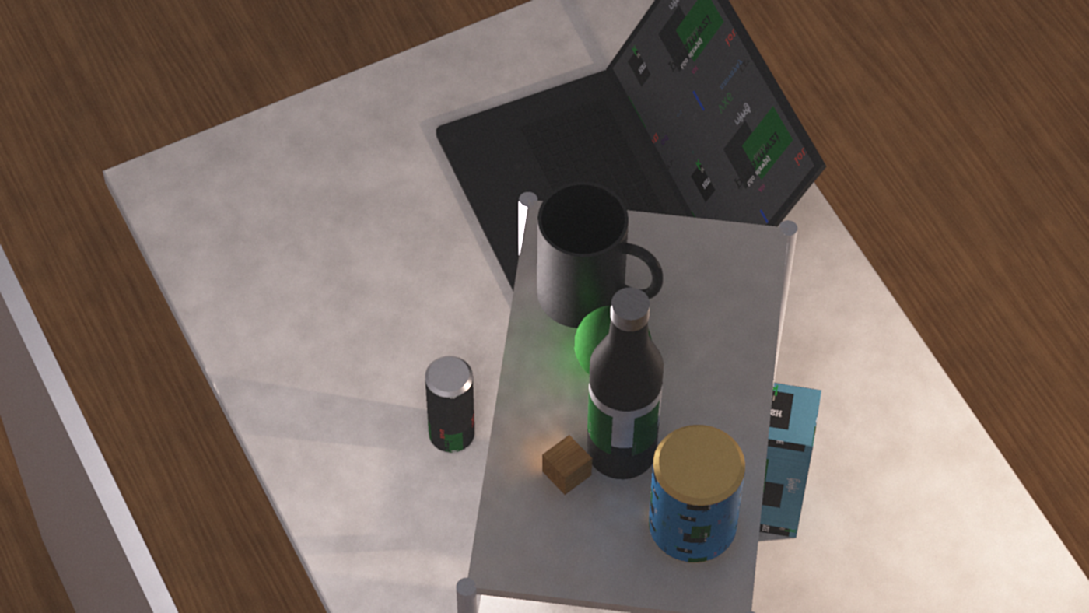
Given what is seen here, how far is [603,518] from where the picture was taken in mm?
2223

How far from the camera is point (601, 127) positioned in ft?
10.64

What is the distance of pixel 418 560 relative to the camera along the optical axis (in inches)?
115.72

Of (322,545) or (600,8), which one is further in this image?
(600,8)

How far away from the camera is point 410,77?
3.30m

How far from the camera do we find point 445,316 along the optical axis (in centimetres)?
311.1

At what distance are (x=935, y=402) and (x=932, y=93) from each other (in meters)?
1.35

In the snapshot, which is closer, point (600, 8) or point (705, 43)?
point (705, 43)

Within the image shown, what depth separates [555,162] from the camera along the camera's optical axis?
3216 mm

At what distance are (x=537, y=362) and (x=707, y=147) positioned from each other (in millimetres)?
894

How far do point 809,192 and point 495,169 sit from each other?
38.2 cm

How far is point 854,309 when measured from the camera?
122.81 inches

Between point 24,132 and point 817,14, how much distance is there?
1.31m

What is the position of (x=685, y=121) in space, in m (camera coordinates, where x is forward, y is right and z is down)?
(3.174, 0.169, -0.222)

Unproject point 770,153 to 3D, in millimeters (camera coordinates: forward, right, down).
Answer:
(3056, 261, -177)

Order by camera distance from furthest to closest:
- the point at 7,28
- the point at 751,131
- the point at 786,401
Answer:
the point at 7,28
the point at 751,131
the point at 786,401

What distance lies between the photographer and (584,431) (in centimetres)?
226.7
